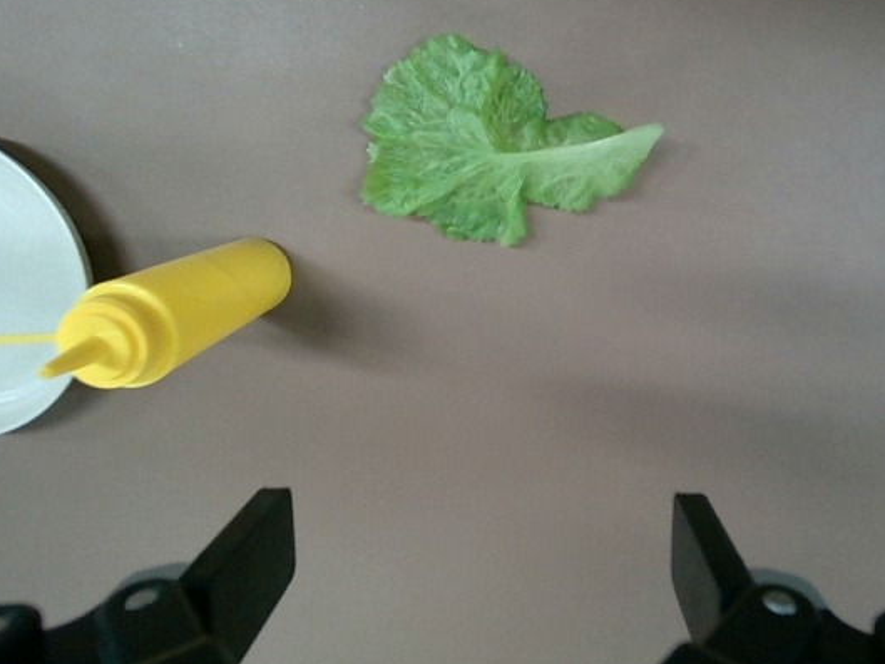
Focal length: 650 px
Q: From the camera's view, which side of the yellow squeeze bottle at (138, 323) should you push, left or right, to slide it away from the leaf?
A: right
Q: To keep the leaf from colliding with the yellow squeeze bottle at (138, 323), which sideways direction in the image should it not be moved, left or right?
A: left
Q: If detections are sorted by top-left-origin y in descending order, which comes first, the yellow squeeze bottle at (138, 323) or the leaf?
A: the yellow squeeze bottle
